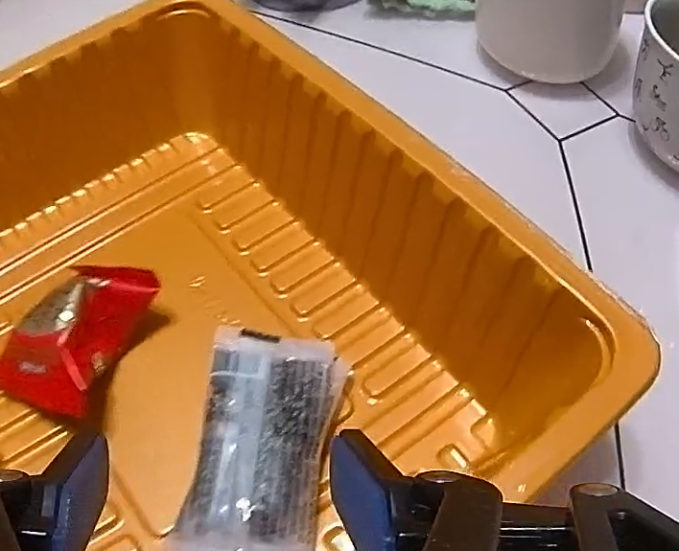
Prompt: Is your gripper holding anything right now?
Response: No, my gripper's jaws are open and don't appear to be holding anything.

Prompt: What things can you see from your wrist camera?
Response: I can see an orange-yellow plastic tray holding a small red wrapped item and a clear packet with dark contents, with a white container, a patterned cup or bowl and part of something green behind it, and my gripper's dark jaws in front.

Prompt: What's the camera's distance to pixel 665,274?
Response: 29.6 cm

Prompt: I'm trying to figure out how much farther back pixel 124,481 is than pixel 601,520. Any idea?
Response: 15.9 cm

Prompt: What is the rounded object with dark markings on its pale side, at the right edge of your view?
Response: A cup or bowl

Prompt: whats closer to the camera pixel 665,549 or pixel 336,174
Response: pixel 665,549

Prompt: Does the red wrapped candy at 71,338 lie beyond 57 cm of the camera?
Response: no

